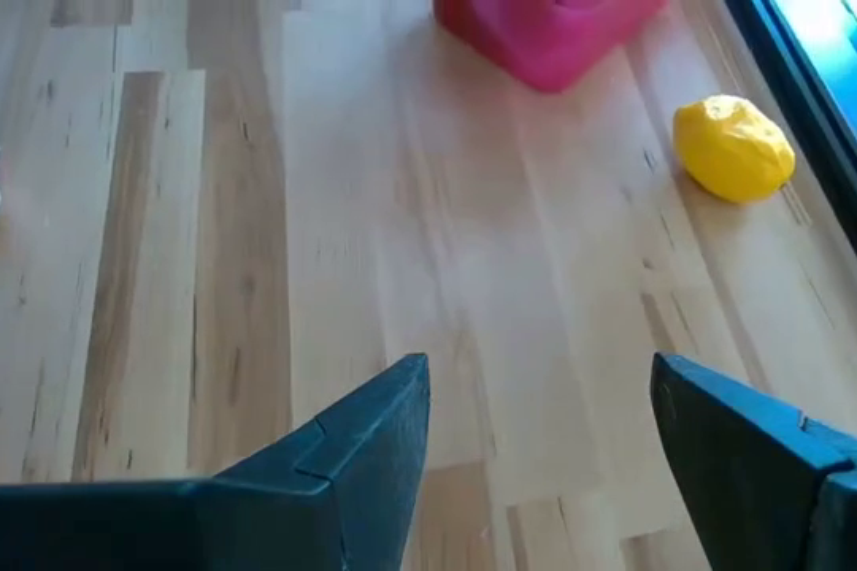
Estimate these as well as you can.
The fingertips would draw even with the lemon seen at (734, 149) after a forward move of 18 cm.
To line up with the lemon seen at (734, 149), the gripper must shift right.
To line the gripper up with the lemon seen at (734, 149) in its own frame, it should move 11 cm right and 3 cm up.
